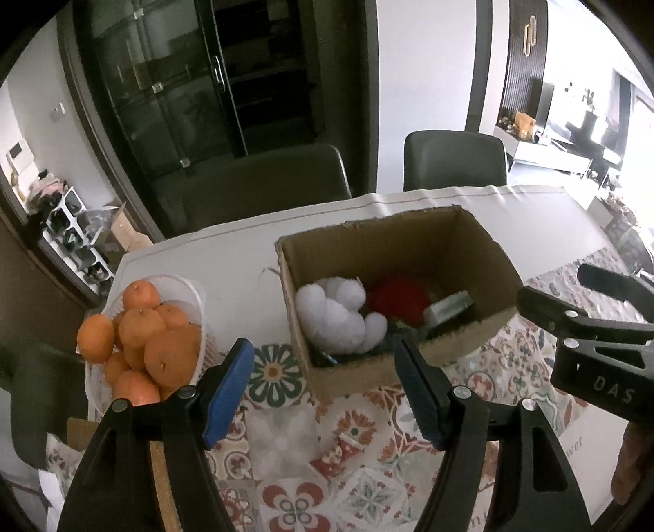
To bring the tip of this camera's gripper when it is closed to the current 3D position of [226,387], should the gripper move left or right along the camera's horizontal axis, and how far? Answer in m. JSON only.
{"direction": "left", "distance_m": 0.036}

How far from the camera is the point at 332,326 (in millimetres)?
260

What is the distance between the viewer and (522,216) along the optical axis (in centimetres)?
47.5

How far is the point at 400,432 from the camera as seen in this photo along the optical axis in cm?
26.3

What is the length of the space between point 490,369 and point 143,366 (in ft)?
1.557

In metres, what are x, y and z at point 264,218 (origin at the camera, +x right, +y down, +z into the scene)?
(-0.128, -0.128, 0.519)

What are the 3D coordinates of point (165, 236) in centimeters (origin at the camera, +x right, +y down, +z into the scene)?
(-116.2, -30.5, 156.5)

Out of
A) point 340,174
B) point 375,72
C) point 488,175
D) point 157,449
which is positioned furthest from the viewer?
point 375,72

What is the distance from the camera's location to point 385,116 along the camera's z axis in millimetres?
1107

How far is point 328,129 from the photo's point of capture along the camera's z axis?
4.369 feet

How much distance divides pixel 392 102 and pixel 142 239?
171.6 centimetres

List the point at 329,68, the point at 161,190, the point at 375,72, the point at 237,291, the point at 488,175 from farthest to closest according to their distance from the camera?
the point at 161,190 > the point at 329,68 > the point at 375,72 > the point at 488,175 > the point at 237,291

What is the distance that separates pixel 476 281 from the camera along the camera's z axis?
28.1cm

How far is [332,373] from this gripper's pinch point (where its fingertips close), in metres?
0.064

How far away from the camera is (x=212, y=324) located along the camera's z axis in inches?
14.91

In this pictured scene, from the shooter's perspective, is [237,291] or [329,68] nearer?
[237,291]

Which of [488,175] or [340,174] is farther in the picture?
[488,175]

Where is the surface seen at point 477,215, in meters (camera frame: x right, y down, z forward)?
(0.348, -0.142, 0.481)

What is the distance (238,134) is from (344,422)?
1.370 meters

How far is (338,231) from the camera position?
267mm

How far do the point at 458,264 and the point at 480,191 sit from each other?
1.201 feet

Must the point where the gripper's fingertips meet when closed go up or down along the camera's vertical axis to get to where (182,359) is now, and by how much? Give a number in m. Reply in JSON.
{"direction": "down", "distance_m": 0.057}

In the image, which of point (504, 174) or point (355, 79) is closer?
point (504, 174)

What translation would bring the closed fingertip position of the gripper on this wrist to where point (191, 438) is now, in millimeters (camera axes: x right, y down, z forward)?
(-37, 11, -77)

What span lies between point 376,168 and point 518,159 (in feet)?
5.913

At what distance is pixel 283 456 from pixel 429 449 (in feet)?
0.608

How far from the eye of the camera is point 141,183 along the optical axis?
1187mm
